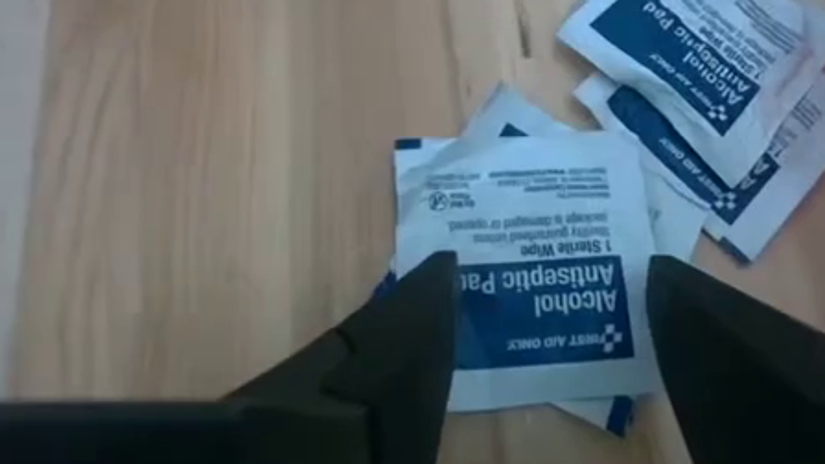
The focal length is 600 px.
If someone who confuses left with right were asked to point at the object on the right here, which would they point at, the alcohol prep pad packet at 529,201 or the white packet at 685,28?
the alcohol prep pad packet
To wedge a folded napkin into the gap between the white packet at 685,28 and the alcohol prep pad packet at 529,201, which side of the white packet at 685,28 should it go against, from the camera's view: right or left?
left
